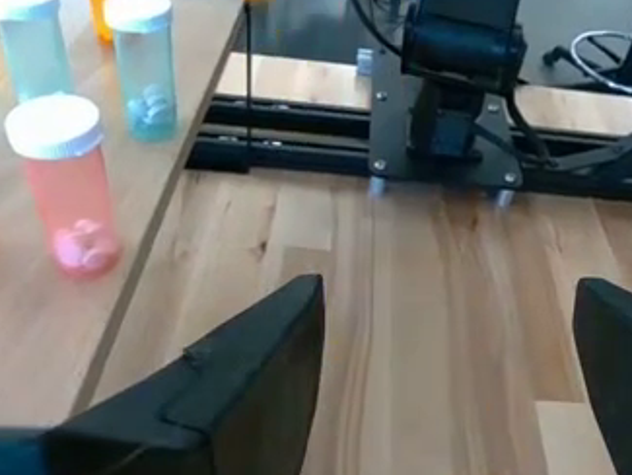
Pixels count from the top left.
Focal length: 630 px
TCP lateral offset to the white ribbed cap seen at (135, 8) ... 12.3 centimeters left
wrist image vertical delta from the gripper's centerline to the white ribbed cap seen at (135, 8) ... 4.0 centimeters up
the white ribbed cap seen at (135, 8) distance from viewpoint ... 26.0 centimeters
